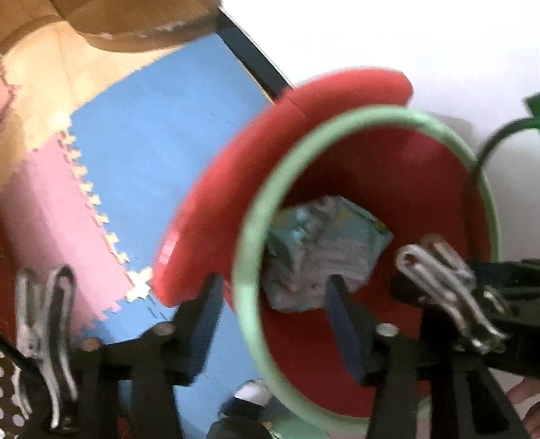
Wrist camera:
viewer distance to the point at [122, 91]: 22.0 in
the point at [281, 52] depth (from camera): 16.9 in
nearest to cam (the point at [317, 45]|the point at [100, 137]): the point at [317, 45]
straight-line distance the point at [317, 45] to the point at [122, 91]: 21.1 in
depth of the point at [183, 390]: 21.2 in
estimated depth of the point at [186, 42]: 22.4 in
